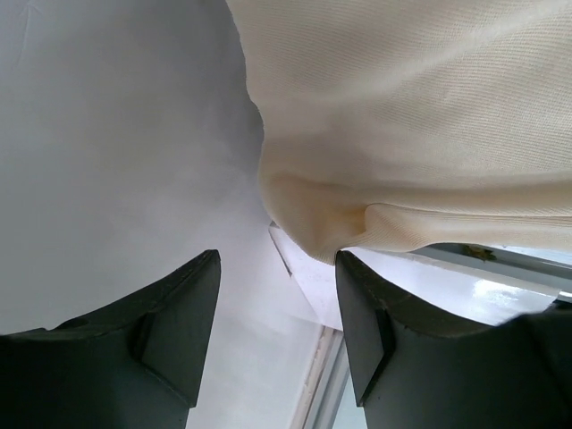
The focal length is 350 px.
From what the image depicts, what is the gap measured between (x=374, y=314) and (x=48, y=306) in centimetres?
11.5

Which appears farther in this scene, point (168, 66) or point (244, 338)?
point (244, 338)

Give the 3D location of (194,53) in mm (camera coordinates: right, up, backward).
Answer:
(-41, 72, -150)

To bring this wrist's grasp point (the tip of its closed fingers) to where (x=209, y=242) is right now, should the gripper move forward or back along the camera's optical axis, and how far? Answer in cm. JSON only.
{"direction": "forward", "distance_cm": 5.4}

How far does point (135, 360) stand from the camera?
7.1 cm

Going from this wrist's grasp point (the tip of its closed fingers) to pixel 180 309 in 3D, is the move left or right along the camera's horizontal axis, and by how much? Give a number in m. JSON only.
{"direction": "left", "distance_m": 0.025}

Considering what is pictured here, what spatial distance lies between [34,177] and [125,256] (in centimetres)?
5.2

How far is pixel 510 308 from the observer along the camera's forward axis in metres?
0.230

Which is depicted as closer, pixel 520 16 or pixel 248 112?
pixel 520 16

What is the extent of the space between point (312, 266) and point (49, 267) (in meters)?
0.213

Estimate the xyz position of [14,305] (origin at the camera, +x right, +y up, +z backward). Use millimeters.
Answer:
(-90, -28, -114)

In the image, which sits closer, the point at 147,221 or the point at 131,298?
the point at 131,298

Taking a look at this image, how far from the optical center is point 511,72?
0.343 feet

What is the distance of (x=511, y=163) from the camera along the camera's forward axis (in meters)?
0.129

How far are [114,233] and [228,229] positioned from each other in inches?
3.23

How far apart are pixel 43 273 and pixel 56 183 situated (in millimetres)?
32

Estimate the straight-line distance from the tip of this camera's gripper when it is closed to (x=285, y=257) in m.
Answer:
0.160

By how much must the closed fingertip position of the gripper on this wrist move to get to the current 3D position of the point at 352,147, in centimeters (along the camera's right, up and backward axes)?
(3.4, 4.8, -0.3)

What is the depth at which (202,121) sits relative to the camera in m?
0.169

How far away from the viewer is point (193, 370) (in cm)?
11.1

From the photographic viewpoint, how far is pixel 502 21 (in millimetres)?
93

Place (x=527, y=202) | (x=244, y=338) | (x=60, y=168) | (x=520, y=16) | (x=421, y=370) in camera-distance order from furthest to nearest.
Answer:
(x=244, y=338) → (x=527, y=202) → (x=60, y=168) → (x=520, y=16) → (x=421, y=370)

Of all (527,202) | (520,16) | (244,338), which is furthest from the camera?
(244,338)

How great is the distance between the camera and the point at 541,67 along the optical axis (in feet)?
0.329

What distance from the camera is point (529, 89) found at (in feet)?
0.347

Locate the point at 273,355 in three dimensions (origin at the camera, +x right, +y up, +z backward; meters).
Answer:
(-0.014, -0.133, -0.342)

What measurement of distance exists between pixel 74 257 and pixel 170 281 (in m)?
0.050
